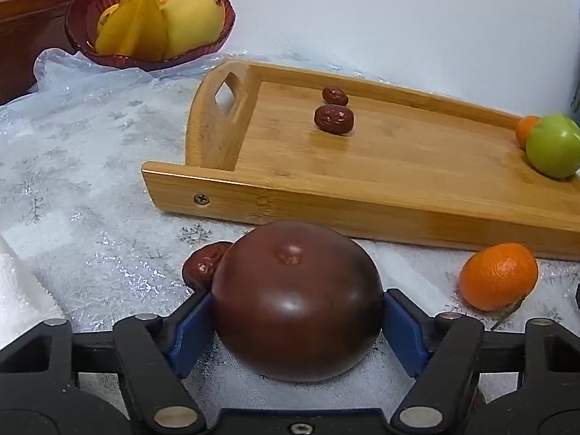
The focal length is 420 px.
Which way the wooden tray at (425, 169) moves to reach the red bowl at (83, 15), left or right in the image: left.
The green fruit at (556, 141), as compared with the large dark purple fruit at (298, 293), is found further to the right in the image.
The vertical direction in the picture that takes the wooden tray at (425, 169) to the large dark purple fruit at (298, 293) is down.
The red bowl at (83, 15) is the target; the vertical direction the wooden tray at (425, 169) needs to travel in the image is up.
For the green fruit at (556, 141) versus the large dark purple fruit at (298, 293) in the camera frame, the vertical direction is up.
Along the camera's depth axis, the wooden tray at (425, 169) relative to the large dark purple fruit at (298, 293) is farther.
